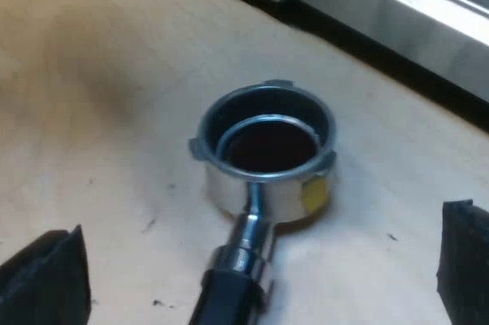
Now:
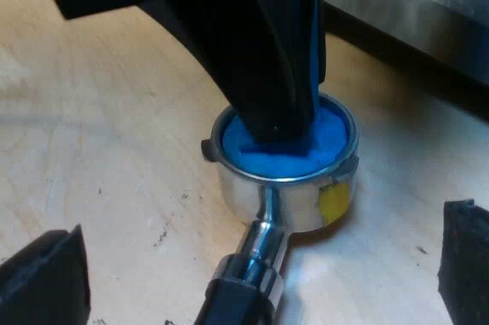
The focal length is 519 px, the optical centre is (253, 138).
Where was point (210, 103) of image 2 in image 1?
[198, 97]
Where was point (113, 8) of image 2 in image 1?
moved
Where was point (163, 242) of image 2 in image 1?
[151, 228]
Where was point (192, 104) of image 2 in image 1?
[178, 98]
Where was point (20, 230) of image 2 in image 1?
[14, 218]
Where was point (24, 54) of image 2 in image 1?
[14, 48]
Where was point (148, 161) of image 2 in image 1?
[137, 153]
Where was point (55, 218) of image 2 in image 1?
[49, 206]
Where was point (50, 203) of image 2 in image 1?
[43, 193]
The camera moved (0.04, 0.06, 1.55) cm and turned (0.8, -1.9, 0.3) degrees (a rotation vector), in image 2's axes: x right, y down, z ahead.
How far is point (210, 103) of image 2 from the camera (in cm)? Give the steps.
In image 1: (198, 97)
Lens distortion: small
Corrected for the turn = (198, 97) rotated by (-0.8, 1.9, -0.3) degrees = (215, 105)
Parallax in x = 215 - 210 = 5 px, too small to triangulate
Estimated depth ~ 27.8 cm
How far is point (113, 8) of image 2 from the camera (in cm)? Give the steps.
In image 1: it moved, so can't triangulate
Estimated depth ~ 11.5 cm
